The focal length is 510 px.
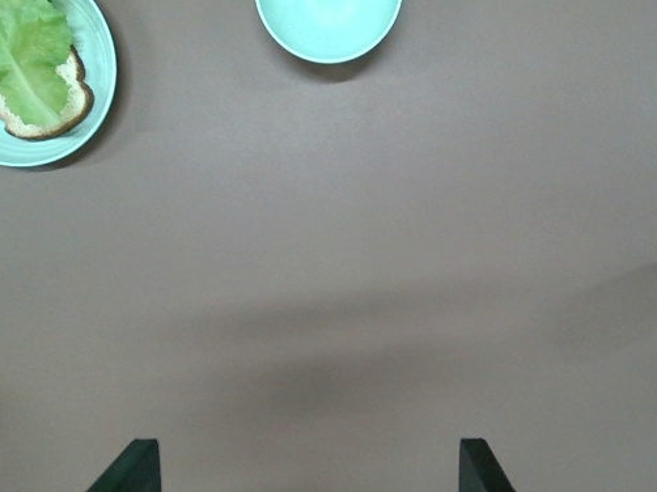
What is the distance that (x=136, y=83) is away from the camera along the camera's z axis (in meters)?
0.51

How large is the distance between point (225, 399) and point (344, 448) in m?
0.14

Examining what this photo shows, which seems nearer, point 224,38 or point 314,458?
point 224,38

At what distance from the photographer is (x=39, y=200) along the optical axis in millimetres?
527

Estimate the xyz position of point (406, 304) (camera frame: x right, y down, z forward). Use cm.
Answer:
(8.3, 6.3, 54.0)

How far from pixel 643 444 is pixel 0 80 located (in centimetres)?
77.5

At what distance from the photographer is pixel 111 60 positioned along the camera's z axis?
0.49 m

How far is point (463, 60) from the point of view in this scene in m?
0.51

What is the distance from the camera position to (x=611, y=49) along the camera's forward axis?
50.5 cm

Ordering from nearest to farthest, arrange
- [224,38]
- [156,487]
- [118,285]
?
[156,487]
[224,38]
[118,285]

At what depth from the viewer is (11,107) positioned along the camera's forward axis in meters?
0.49

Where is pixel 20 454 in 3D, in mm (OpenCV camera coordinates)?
(-343, 233, 564)

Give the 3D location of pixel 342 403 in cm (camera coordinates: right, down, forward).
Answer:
(1.5, 17.4, 55.5)

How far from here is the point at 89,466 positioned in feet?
1.86

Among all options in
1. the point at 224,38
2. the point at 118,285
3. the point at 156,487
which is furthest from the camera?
the point at 118,285

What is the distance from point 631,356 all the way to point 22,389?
0.67 m

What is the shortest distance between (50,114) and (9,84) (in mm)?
44

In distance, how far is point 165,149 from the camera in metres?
0.52

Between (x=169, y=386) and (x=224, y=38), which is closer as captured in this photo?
(x=224, y=38)

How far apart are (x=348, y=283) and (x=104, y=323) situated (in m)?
0.27

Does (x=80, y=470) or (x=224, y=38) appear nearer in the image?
(x=224, y=38)

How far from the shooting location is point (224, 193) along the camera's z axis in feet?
1.73

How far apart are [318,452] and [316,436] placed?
0.063 feet
